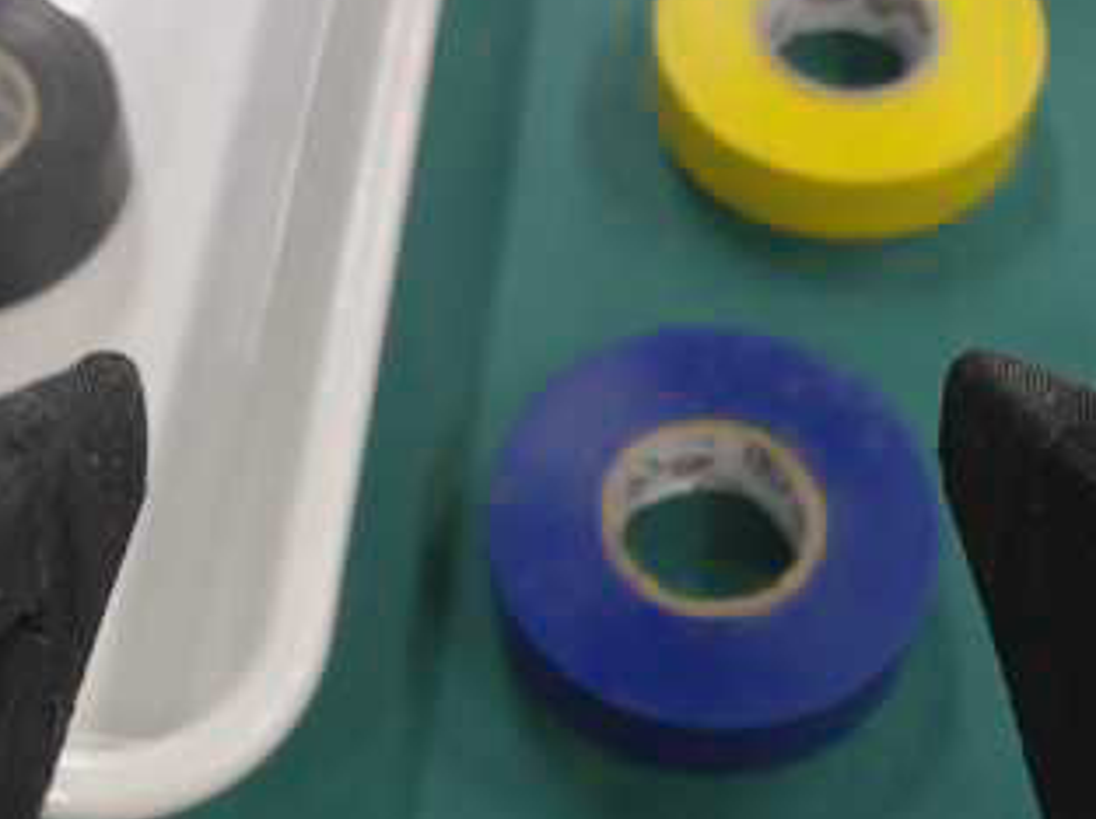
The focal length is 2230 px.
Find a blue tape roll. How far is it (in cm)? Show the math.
Location: (691, 684)
Edges: (490, 494), (925, 603)
Size in the image = √((925 − 490)² + (603 − 494)²) = 448 px
True size ≈ 7.3 cm
Distance from the camera = focal length × true size / size in the image = 2230 × 7.3 / 448 = 36.3 cm
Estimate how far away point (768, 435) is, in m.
0.376
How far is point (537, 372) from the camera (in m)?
0.405
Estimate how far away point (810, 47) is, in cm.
44.7
